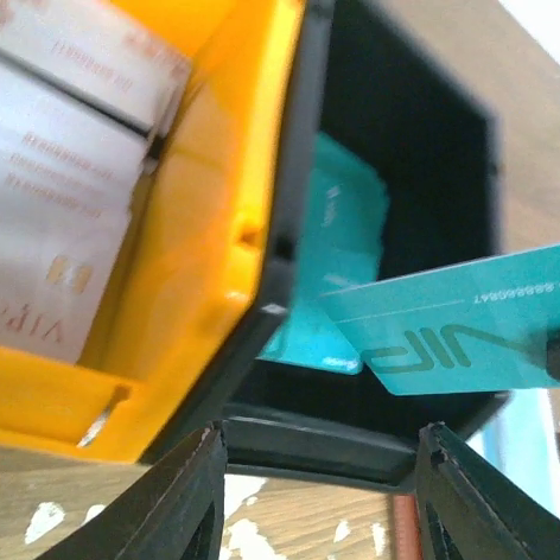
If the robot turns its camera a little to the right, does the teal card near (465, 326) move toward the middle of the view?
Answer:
Yes
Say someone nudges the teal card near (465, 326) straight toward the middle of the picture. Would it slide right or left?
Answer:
Left
